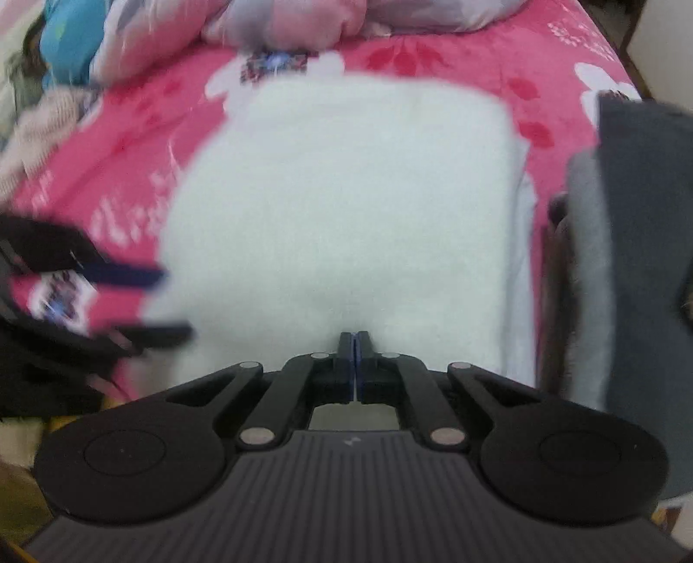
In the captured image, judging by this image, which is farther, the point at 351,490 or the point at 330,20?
the point at 330,20

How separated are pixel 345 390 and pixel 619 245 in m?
0.155

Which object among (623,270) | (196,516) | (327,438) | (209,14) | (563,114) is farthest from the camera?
(209,14)

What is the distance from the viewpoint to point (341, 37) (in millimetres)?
375

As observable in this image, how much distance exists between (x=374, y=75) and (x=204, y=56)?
326 millimetres

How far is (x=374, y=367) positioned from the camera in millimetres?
98

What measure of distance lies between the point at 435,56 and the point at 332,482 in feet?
1.516

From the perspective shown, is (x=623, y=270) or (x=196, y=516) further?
(x=623, y=270)

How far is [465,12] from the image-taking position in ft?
1.095

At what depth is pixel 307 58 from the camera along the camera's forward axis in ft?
1.250

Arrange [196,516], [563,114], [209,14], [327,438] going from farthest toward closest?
[209,14], [563,114], [327,438], [196,516]

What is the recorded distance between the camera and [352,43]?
384mm

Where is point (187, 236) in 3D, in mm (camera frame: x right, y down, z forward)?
(-94, -21, 167)

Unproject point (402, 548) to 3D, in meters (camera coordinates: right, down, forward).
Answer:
(0.007, 0.038, 0.033)

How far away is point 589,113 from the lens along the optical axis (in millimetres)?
298

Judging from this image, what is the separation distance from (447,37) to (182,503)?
0.531m

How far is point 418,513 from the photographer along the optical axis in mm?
39

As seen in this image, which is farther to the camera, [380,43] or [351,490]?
[380,43]

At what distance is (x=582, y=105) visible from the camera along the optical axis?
0.304m

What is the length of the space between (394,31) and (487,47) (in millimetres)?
136

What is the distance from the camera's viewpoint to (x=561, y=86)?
1.042ft

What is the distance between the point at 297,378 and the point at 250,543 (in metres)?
0.051

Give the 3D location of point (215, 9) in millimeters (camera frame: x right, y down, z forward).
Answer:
(-238, -455, 385)
